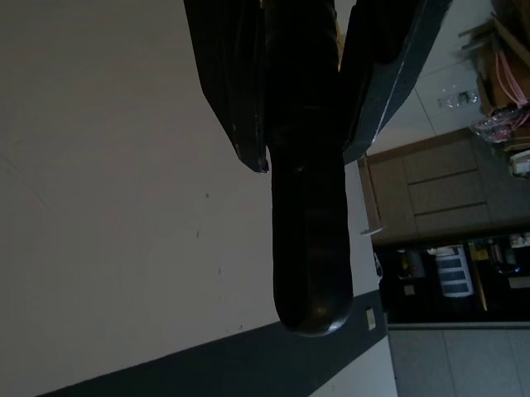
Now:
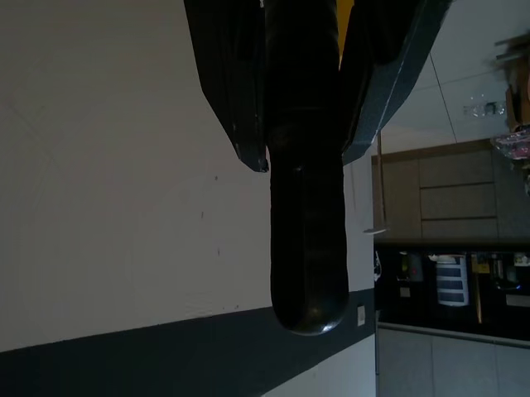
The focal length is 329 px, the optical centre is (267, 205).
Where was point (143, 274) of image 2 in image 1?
[144, 302]
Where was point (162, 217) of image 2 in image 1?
[157, 240]
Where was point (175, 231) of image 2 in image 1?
[172, 253]
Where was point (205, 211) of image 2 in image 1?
[201, 229]
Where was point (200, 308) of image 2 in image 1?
[208, 332]
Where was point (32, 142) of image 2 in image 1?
[10, 176]
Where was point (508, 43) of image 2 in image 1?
[471, 33]
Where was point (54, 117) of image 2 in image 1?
[31, 148]
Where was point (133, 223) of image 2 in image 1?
[127, 250]
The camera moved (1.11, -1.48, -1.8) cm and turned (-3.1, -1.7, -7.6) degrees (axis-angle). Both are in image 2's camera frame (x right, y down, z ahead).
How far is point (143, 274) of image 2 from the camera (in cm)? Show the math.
Match in image 1: (144, 302)
Lens distortion: small
With the camera's turn undone = (144, 302) rotated by (3.1, 1.7, 7.6) degrees = (146, 266)
Parallax in y = 266 − 274 = -8 px, too small to triangulate
Depth ≈ 51.7 cm
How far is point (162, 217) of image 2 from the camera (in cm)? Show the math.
Match in image 1: (157, 240)
Lens distortion: small
With the camera's turn undone = (157, 240) rotated by (3.1, 1.7, 7.6) degrees = (166, 208)
Parallax in y = 208 − 217 = -9 px, too small to triangulate
Depth ≈ 54.8 cm
